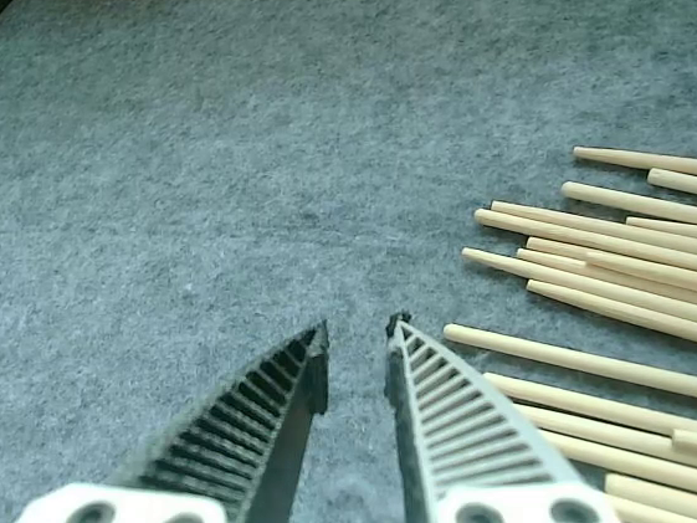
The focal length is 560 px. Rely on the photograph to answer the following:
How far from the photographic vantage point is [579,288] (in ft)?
0.600

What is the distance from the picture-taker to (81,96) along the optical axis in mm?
351

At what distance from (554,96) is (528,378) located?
122 mm

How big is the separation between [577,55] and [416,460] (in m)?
0.215

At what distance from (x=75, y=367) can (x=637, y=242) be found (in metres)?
0.222

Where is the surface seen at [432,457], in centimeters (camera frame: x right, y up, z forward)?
(1.2, -2.8, 8.2)

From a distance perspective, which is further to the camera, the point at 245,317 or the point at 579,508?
the point at 245,317

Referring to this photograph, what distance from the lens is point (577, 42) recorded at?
244 millimetres

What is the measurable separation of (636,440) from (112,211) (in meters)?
0.247

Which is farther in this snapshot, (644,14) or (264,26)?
(264,26)

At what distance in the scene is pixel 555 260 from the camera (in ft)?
0.623

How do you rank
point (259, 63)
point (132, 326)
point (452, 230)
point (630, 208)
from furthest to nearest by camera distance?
1. point (259, 63)
2. point (132, 326)
3. point (452, 230)
4. point (630, 208)

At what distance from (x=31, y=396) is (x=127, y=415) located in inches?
2.04

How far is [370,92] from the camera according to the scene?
10.59 inches

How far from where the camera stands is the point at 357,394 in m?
0.193

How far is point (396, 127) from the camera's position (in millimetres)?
252

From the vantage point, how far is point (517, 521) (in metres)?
0.067

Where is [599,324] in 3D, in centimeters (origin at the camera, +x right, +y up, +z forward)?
(8.0, -2.0, 18.0)

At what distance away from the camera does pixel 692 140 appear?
0.664 feet

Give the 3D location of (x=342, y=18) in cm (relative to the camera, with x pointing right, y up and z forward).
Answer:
(-0.3, 13.4, 30.7)

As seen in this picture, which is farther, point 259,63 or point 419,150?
point 259,63

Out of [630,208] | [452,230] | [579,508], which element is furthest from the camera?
[452,230]
